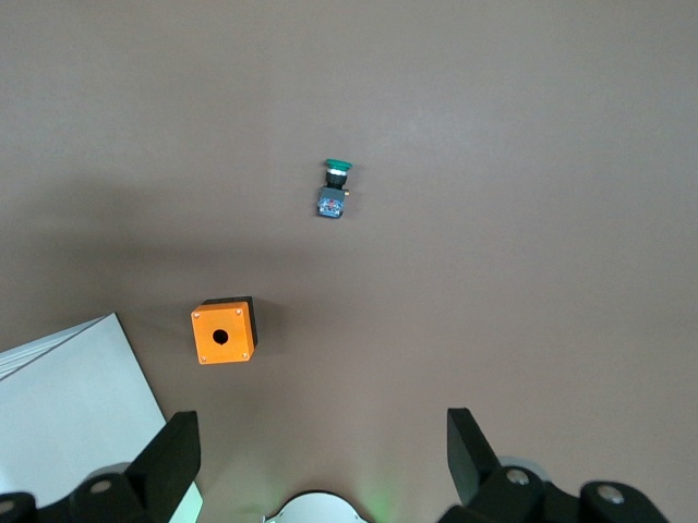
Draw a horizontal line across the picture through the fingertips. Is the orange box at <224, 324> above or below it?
above
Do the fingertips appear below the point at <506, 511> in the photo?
no
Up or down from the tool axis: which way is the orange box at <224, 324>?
down
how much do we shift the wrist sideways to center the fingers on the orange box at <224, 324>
left: 16.0cm
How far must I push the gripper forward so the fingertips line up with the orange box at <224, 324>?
~41.2cm
